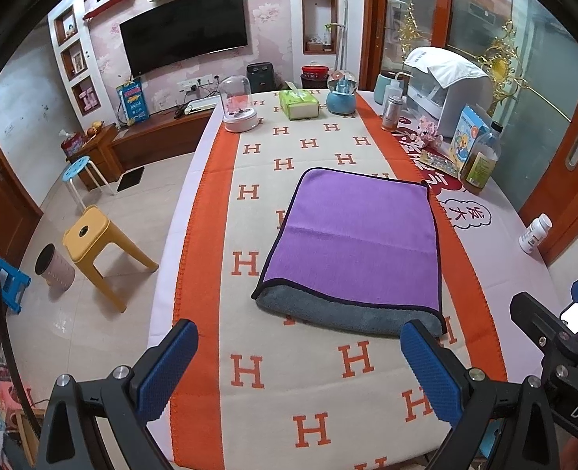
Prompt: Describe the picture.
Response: A purple cloth with a grey edge lies on a table covered by a patterned cloth, with various containers around it and black gripper parts in the foreground.

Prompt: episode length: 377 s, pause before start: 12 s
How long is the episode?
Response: The episode is 377 s long.

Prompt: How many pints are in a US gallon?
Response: 8 pints

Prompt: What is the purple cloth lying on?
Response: The purple cloth is lying on the table's patterned tablecloth.

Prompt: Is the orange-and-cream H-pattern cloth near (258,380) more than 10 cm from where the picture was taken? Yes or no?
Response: Yes

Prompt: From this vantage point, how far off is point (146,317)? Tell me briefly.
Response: Around 109.8 cm.

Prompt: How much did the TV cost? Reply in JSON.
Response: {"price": null, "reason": "The price can't be told from the photo."}

